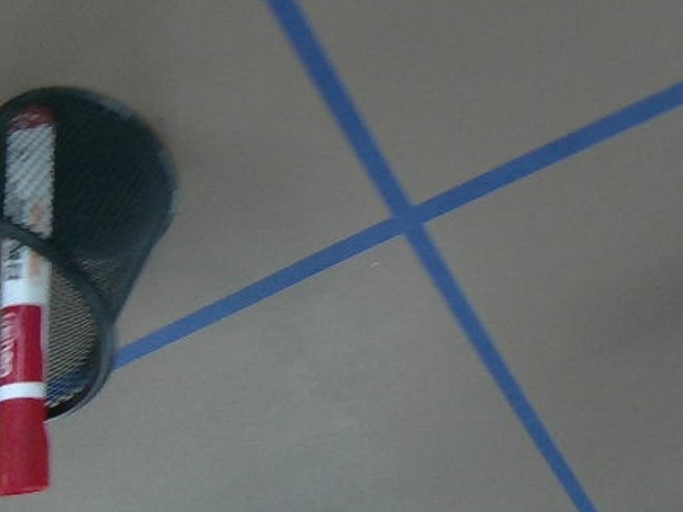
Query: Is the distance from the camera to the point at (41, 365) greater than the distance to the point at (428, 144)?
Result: No.
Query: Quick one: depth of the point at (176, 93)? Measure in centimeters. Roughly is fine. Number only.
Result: 31
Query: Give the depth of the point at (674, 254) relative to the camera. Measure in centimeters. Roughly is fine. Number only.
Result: 34
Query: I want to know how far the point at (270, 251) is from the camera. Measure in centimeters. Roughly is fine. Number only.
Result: 35
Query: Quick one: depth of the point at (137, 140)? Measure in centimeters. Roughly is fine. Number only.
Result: 32
